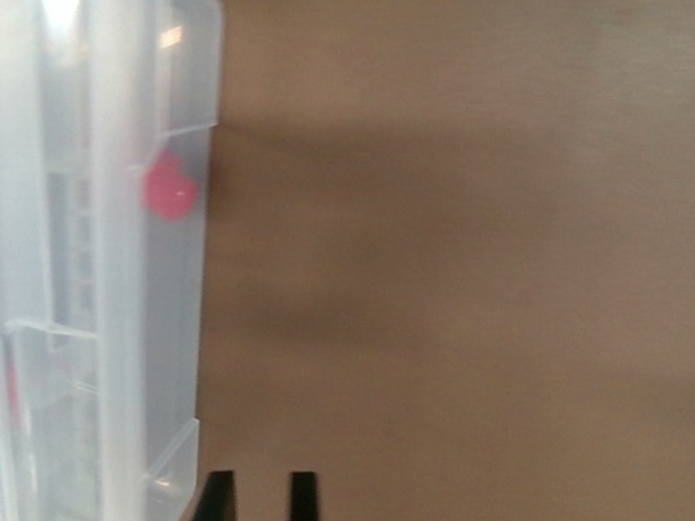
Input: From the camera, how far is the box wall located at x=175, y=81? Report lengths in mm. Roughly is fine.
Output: ~290 mm.
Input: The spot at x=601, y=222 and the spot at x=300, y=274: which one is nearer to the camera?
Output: The spot at x=601, y=222.
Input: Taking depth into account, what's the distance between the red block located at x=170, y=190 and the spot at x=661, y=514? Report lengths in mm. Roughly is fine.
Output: ~318 mm.
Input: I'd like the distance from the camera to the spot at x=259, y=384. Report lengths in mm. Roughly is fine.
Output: ~361 mm.
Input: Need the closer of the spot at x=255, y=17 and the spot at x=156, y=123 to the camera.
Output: The spot at x=156, y=123.
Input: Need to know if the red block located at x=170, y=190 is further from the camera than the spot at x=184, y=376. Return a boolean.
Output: False
